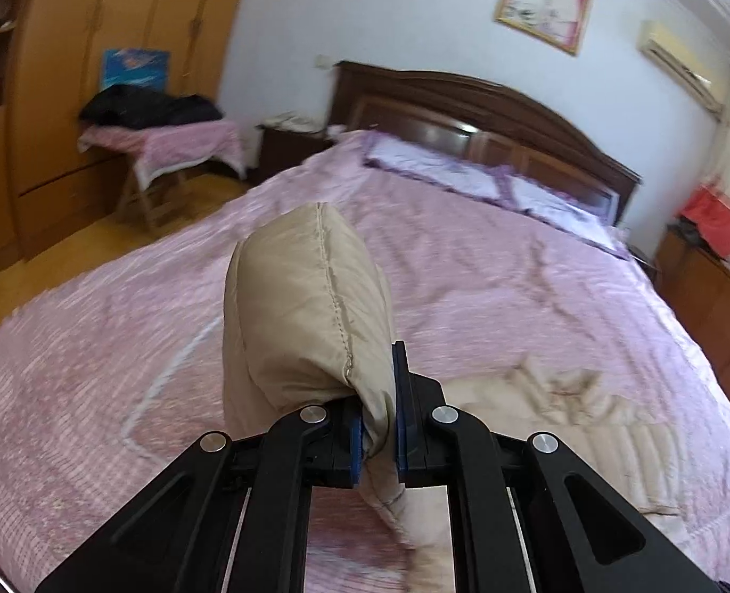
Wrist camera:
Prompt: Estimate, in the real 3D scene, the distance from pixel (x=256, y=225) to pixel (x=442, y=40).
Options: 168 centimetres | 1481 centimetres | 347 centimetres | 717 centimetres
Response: 168 centimetres

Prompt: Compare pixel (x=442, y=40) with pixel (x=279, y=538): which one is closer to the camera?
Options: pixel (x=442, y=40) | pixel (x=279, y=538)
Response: pixel (x=279, y=538)

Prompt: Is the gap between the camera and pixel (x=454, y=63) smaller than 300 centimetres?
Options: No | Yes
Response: Yes

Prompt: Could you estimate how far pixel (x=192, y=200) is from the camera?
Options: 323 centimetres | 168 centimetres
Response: 168 centimetres

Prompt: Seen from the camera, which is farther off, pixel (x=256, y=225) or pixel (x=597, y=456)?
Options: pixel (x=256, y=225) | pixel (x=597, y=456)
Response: pixel (x=256, y=225)

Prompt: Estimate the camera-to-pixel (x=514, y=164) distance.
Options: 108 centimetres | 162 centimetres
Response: 162 centimetres

